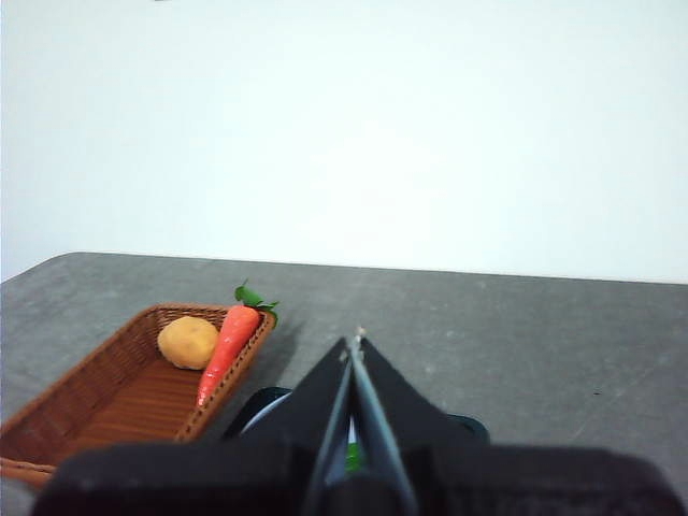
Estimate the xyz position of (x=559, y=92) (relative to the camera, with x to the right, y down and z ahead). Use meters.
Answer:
(0.287, -0.228, 0.677)

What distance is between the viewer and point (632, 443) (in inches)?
18.61

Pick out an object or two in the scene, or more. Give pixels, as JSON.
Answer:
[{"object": "pepper", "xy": [352, 457]}]

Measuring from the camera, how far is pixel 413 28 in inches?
27.14

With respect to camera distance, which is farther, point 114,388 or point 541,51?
point 541,51

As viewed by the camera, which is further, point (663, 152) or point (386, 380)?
point (663, 152)

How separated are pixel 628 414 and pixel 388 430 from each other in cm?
52.6

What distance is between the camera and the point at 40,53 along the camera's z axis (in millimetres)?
853

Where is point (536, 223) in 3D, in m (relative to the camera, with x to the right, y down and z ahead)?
(0.290, -0.053, 0.766)

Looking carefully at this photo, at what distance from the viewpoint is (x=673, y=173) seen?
0.686 m

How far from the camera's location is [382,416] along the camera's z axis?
0.088 meters

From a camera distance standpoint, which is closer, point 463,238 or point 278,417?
point 278,417

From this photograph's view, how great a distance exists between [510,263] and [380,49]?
0.397 m

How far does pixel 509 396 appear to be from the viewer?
0.545 metres

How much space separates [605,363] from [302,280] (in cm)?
48.1

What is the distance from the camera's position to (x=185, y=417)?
0.530 m

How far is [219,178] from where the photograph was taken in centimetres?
87.7

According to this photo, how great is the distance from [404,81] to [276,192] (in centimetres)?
29.3
